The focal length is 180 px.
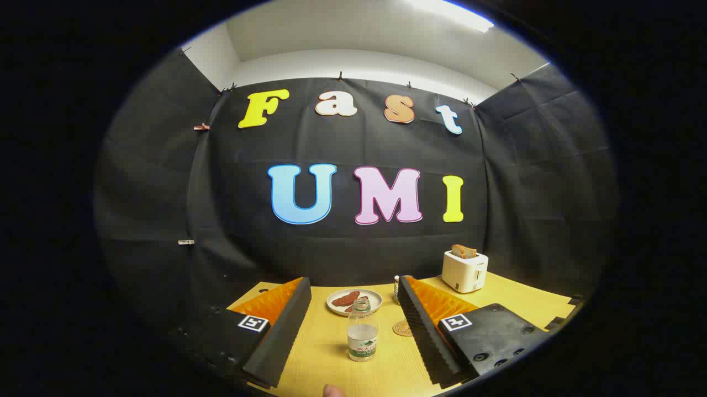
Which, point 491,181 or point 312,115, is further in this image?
point 491,181

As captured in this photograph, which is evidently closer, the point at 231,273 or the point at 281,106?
the point at 231,273

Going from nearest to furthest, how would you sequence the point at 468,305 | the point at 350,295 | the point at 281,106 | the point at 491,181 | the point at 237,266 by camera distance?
1. the point at 468,305
2. the point at 350,295
3. the point at 237,266
4. the point at 281,106
5. the point at 491,181

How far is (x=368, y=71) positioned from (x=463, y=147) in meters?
0.927

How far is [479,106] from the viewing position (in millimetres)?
1099

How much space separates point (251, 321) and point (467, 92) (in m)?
2.016

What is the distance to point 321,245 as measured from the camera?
76.6 cm

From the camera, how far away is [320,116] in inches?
32.94

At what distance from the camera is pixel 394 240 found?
0.830m

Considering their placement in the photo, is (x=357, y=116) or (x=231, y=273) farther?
(x=357, y=116)

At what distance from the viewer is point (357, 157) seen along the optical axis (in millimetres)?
847

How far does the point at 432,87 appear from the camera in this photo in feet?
3.515

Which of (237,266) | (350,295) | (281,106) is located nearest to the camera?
(350,295)

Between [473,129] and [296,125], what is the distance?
126.9 cm

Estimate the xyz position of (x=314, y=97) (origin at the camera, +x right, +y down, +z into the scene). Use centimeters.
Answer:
(-25.5, -71.5, 84.1)

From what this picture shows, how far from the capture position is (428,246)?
86.9 cm

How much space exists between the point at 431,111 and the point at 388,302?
4.197 ft

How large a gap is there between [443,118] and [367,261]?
115.3 cm

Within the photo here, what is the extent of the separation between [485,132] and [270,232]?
5.476 feet

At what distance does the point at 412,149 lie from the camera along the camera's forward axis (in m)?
0.923

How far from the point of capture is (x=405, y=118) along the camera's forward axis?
947mm

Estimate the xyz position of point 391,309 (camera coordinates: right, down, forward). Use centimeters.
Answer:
(10.9, 38.9, 49.2)

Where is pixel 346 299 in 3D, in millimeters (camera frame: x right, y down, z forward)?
(-44, 393, 581)
